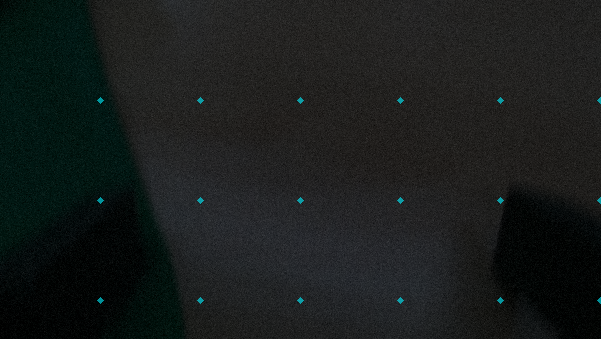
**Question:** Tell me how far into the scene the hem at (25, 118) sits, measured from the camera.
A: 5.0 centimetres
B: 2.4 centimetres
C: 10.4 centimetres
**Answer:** C

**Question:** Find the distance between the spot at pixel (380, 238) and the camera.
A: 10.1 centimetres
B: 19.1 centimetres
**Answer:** A

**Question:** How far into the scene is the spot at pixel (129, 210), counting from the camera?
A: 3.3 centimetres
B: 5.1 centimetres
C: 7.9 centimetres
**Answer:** C

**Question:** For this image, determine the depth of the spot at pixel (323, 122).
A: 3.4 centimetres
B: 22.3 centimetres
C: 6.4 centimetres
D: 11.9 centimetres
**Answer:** D

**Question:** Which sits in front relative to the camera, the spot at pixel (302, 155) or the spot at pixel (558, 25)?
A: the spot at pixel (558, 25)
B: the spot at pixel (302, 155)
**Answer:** B

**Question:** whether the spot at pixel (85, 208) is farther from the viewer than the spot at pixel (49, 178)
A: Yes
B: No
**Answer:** B

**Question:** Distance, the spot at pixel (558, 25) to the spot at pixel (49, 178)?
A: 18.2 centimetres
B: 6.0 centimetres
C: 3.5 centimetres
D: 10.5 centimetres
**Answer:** A

